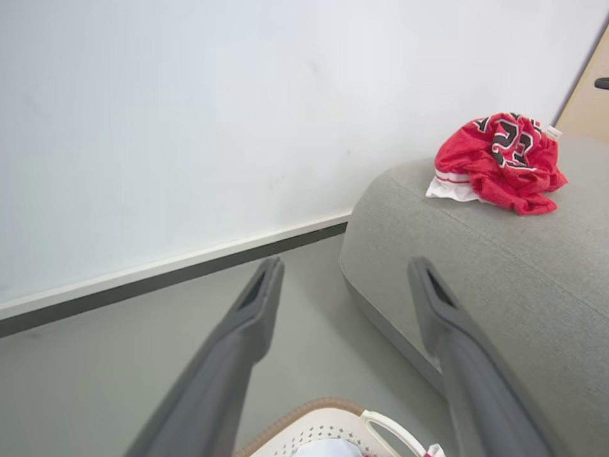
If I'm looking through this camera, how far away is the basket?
38.1 centimeters
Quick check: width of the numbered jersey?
12.9 centimeters
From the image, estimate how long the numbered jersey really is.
18.5 centimeters
